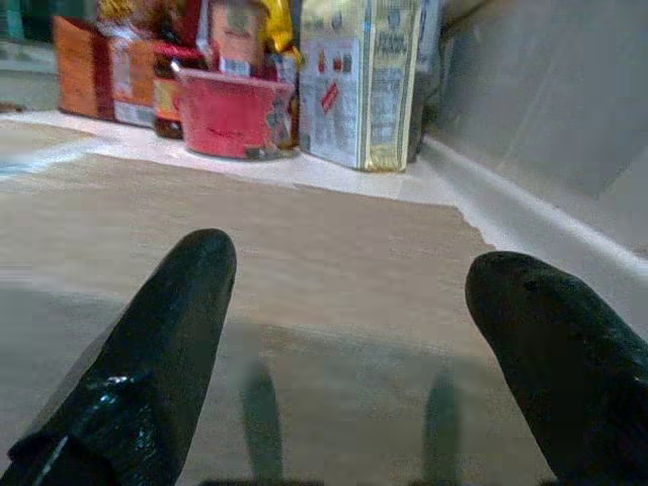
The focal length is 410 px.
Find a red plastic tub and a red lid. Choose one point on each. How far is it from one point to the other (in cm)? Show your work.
Red plastic tub: pixel (235, 115), depth: about 40.2 cm
Red lid: pixel (167, 50), depth: about 46.7 cm
Gap across the image: about 13.4 cm
Depth gap = 46.7 - 40.2 = 6.5 cm
Total distance = sqrt(gap across the image^2 + depth gap^2) = sqrt(13.4^2 + 6.5^2) = 14.9 cm
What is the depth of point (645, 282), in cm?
16.1
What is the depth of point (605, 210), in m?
0.200
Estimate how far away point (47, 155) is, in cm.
33.0
